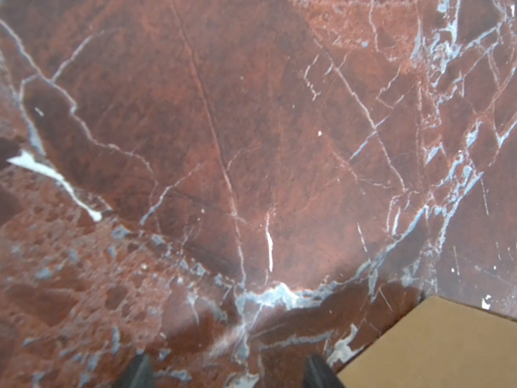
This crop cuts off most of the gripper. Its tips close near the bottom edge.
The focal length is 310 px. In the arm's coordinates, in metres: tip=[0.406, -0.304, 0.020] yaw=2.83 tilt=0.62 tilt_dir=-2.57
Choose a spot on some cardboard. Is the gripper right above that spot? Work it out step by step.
Cardboard: at (467, 386)
Spot straight below the gripper: (207, 354)
Error right in the image ≈ 0.080 m
Error up in the image ≈ -0.010 m
Image right, in the arm's axes = (cos(yaw), sin(yaw)) = (cos(2.83), sin(2.83)) = (-0.952, 0.307)
Image up, in the arm's axes = (-sin(yaw), cos(yaw)) = (-0.307, -0.952)
Move = error right × image right + error up × image up = 0.080 × (-0.952, 0.307) + (-0.010) × (-0.307, -0.952) = (-0.073, 0.034) m
Goal = tip + move = (0.406, -0.304) + (-0.073, 0.034) = (0.333, -0.270) m
Length of the move = √((-0.073)² + 0.034²) = 0.081 m
Lined up (within 0.02 m)? 0.081 ≥ 0.02, so no
